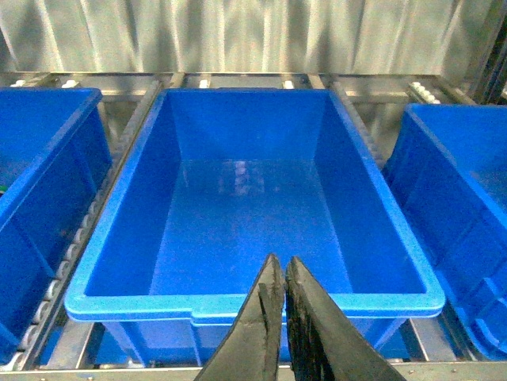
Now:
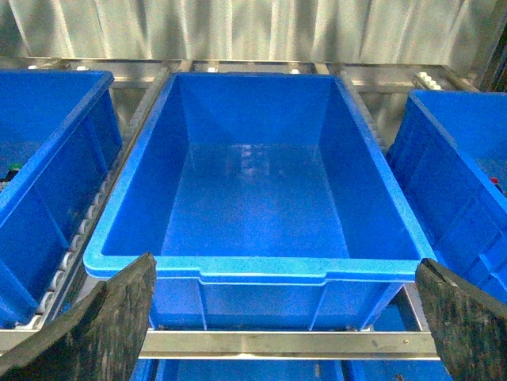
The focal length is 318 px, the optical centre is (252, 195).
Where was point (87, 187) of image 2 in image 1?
[74, 210]
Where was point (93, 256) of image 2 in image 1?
[76, 298]
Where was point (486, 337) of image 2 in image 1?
on the gripper
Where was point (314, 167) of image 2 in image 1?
[310, 183]
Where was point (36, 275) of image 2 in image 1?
[17, 310]
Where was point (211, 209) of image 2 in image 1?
[204, 229]
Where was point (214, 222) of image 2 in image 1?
[208, 244]
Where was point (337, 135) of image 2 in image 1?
[333, 151]
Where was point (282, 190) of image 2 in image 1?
[278, 208]
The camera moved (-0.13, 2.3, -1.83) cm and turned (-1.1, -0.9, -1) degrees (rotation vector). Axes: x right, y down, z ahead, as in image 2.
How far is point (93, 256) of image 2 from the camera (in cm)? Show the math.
Same point in image 1: (76, 298)
Lens distortion: small
Without the rotation = (76, 298) rotated by (1.1, 0.9, 1) degrees = (82, 287)
Parallax in y = 287 - 256 = 31 px
Pixels from centre = 287 - 195 = 92 px
Depth = (focal length × move down - pixels from centre × move ahead) / parallax = (318 × 2.3 - 92 × (-1.83)) / 31 = (731.4 - (-168.36)) / 31 = 899.76 / 31 = 29.0 cm
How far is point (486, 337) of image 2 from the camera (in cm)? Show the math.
Same point in image 1: it moves with the camera, so can't triangulate
Depth by eye ≈ 7.0 cm
